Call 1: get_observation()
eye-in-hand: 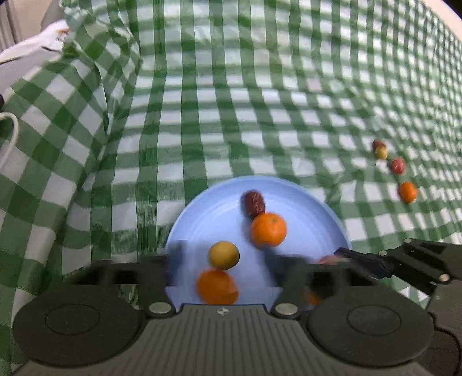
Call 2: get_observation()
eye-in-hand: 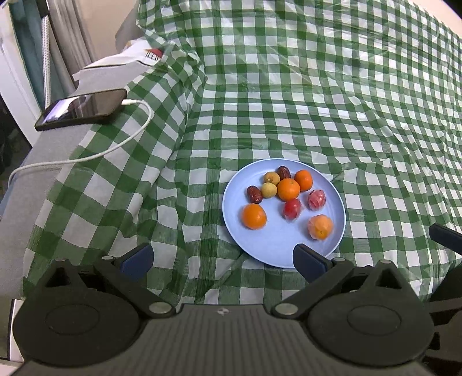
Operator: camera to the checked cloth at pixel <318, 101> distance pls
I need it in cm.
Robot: 52.5 cm
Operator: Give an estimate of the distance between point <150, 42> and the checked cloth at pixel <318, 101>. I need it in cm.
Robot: 47.7 cm
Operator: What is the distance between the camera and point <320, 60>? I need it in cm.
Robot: 50.1 cm
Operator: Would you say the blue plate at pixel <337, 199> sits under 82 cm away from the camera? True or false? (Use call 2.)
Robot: true
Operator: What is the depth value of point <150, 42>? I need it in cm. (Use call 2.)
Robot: 42.1 cm
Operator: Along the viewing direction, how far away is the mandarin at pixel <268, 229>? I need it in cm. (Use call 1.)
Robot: 20.9 cm
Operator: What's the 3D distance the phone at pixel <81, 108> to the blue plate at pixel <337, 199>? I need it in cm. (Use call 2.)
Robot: 43.6 cm
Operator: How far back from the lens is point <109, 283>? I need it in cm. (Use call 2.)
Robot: 7.0 cm
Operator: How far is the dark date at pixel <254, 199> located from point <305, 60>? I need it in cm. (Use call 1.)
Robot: 39.9 cm
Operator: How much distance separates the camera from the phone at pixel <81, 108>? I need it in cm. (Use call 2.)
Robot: 25.5 cm
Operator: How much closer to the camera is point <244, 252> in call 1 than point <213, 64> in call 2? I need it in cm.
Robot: 31.4 cm
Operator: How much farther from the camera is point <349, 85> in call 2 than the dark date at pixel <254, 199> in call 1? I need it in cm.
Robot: 28.2 cm
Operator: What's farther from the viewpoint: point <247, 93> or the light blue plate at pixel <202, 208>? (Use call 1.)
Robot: point <247, 93>
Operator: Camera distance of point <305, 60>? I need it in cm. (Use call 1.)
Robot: 41.1 cm
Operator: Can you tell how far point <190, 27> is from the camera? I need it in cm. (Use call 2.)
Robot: 46.4 cm
